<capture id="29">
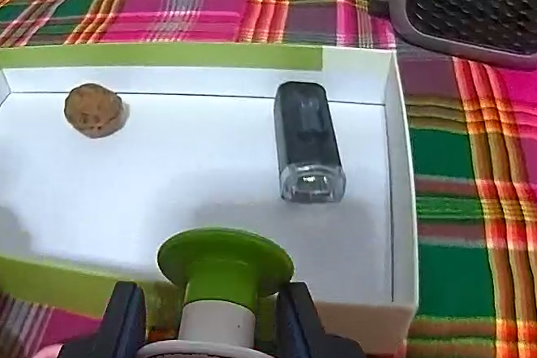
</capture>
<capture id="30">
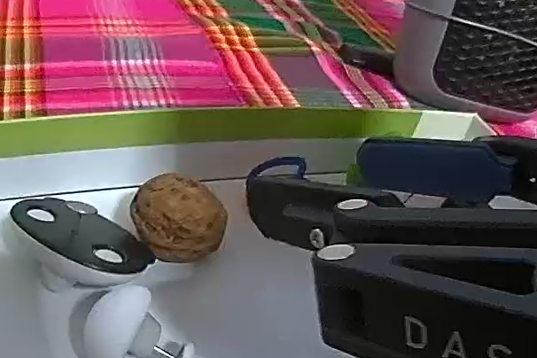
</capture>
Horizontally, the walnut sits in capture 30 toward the left.
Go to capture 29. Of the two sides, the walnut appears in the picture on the left.
